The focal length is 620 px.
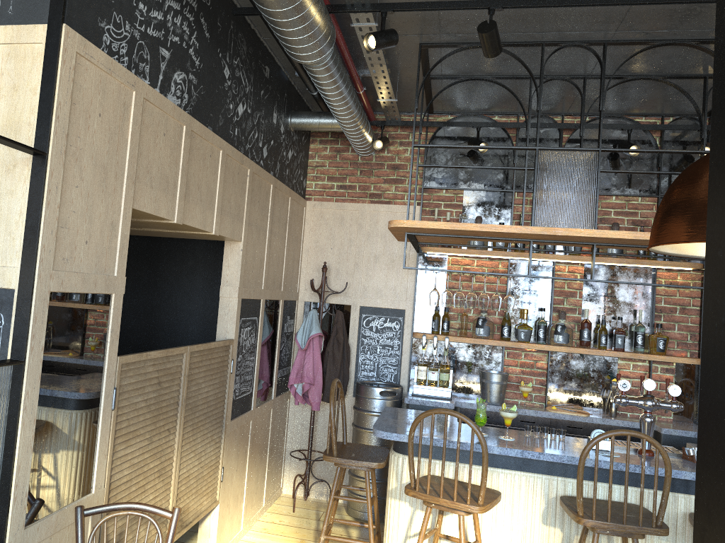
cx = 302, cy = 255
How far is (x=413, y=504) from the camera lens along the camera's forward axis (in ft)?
11.6

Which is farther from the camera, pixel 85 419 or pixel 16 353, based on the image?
pixel 85 419

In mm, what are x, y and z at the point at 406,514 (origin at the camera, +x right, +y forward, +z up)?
(586, 3533, -1468)

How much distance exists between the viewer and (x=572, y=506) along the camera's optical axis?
10.2 feet

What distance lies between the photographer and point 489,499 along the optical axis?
3.13 m

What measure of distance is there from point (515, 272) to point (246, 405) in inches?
94.8

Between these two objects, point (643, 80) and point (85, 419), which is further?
point (643, 80)

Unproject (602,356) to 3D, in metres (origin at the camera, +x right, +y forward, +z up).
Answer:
(2.32, 4.84, -0.79)

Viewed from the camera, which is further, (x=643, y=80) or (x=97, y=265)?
(x=643, y=80)

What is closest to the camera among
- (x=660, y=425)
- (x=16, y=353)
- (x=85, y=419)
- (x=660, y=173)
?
(x=16, y=353)

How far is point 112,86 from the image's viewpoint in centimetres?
235

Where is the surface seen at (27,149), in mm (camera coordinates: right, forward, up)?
(-849, 1923, 327)

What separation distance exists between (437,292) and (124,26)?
2.30m

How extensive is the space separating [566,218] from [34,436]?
9.84 ft

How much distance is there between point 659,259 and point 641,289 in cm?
27

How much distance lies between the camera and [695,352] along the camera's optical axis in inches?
185

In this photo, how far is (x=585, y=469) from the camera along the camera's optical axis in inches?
132

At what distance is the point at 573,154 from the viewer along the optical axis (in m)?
3.65

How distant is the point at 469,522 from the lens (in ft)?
11.3

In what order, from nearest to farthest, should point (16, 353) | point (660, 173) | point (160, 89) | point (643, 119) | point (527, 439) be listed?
point (16, 353)
point (160, 89)
point (527, 439)
point (660, 173)
point (643, 119)

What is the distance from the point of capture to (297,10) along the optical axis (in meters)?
2.68

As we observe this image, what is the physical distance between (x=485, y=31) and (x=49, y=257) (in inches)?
85.5

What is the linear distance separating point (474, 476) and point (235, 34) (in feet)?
9.33
